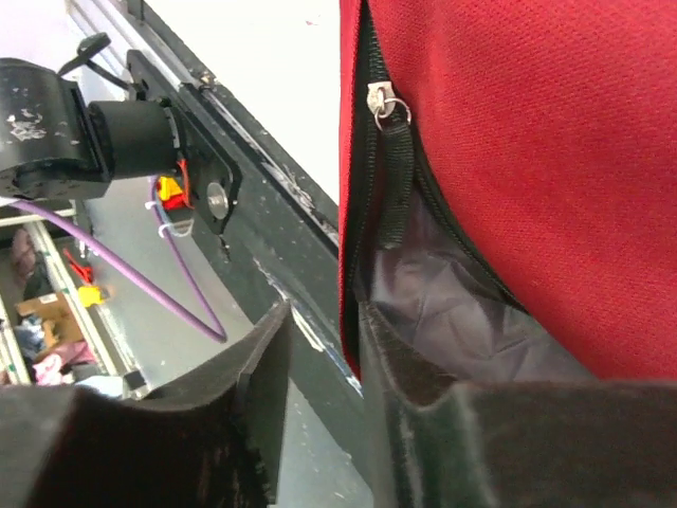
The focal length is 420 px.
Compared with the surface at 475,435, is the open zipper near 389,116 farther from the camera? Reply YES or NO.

YES

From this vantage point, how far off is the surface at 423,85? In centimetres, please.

about 12.0 centimetres

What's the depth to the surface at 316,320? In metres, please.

about 0.290 metres

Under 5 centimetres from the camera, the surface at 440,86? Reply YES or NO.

NO

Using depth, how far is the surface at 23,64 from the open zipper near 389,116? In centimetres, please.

about 27.3 centimetres

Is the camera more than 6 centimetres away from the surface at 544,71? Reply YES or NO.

YES

